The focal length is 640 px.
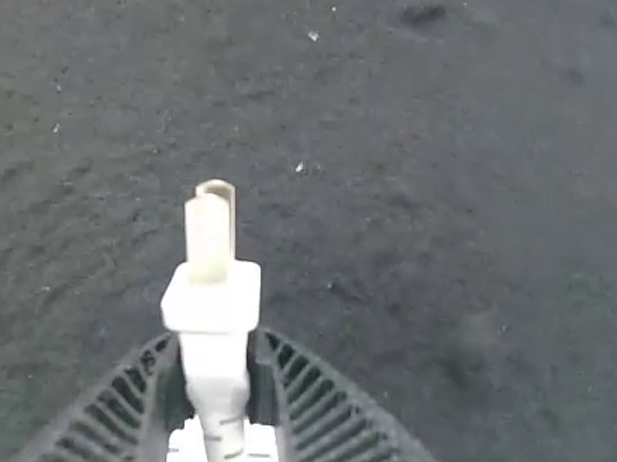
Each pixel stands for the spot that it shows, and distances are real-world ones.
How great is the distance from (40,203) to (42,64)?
5.4cm

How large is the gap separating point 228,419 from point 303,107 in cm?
13.8

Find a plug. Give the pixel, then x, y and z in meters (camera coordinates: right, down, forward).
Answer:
[212,300], at (-0.017, 0.012, 0.113)

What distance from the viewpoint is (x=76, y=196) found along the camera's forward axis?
195mm

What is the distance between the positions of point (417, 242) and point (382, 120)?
0.163 feet

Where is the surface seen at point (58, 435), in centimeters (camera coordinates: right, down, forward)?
(-3.7, 3.1, 9.2)

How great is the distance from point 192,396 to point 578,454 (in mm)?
130

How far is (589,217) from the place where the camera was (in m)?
0.237

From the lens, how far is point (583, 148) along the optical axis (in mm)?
253

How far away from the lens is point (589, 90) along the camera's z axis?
0.887ft

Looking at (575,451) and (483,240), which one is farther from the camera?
(483,240)

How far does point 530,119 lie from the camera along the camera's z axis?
0.835ft

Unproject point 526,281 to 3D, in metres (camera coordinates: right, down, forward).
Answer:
(0.072, 0.017, 0.218)

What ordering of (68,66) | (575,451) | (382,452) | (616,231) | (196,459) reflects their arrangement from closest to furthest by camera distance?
(382,452)
(196,459)
(575,451)
(68,66)
(616,231)

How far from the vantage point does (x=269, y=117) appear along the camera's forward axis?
225mm

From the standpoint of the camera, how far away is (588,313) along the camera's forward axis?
21.7 centimetres

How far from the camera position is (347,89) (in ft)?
0.787

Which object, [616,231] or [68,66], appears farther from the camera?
[616,231]
